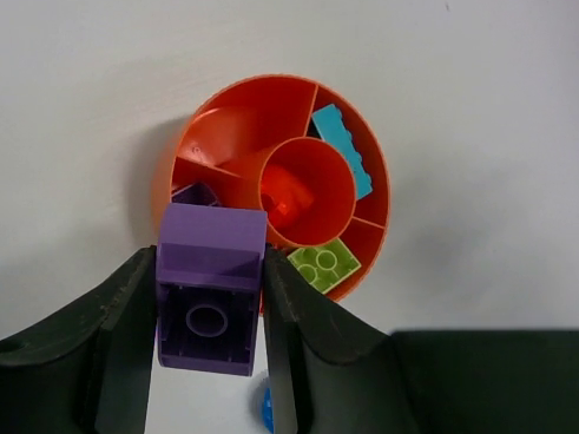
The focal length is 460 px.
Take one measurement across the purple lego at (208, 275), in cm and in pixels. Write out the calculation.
Physical size ≈ 5.3 cm
Edge pixels: (199, 369), (215, 207)
Size in pixels = √((215 - 199)² + (369 - 207)²) = 163 px
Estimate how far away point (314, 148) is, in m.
0.272
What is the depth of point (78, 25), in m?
0.335
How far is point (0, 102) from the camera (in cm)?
31.5
